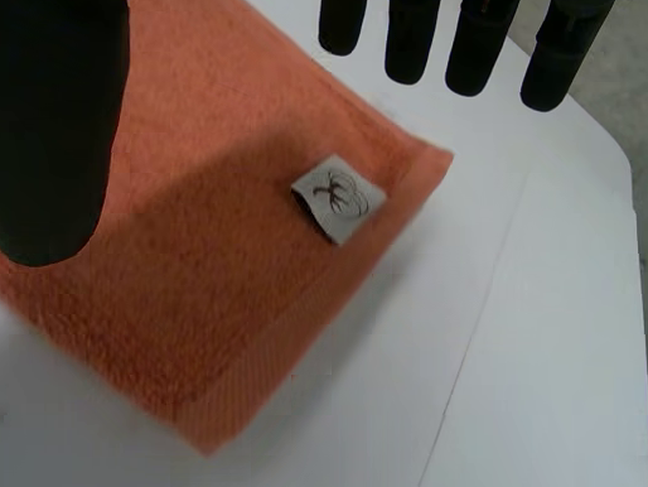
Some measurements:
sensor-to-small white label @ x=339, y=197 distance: 10 inches.
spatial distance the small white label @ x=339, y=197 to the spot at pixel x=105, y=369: 5 inches.
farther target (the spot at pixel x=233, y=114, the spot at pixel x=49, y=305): The spot at pixel x=233, y=114.
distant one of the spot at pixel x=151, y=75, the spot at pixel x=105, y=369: The spot at pixel x=151, y=75.
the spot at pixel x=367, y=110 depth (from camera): 12 inches.
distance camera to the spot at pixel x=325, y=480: 7 inches.
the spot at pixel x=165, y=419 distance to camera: 6 inches.
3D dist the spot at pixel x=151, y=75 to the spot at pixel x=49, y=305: 5 inches.
